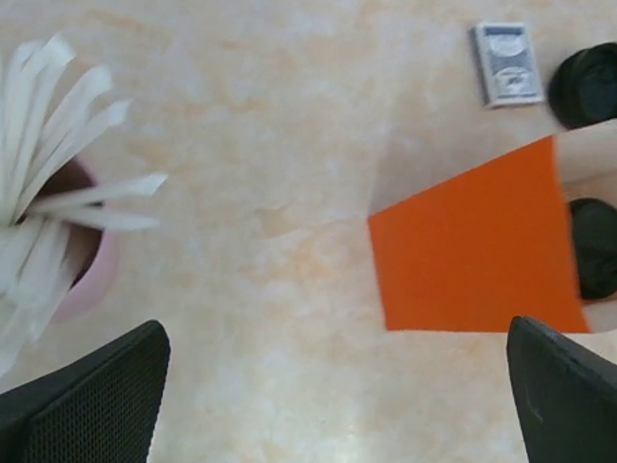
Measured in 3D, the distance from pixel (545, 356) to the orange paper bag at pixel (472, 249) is 28.3 cm.
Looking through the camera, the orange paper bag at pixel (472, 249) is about 39.4 cm away.
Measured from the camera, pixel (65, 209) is 35.1 cm away.
